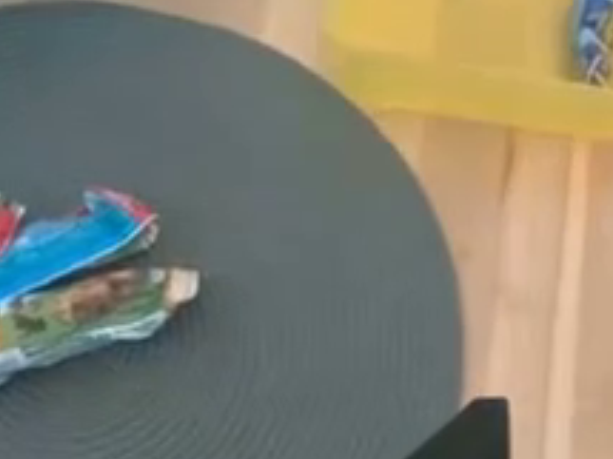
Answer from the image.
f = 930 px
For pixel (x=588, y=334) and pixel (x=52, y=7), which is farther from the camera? Pixel (x=52, y=7) is further.
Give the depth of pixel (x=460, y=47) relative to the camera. Estimated at 53.2 centimeters.
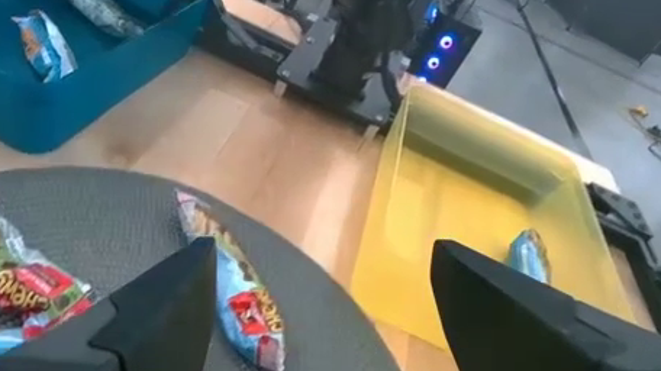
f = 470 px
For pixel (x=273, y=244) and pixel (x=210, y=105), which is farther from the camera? Pixel (x=210, y=105) is further.
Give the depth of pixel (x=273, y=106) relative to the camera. Estimated at 47.9 centimeters.
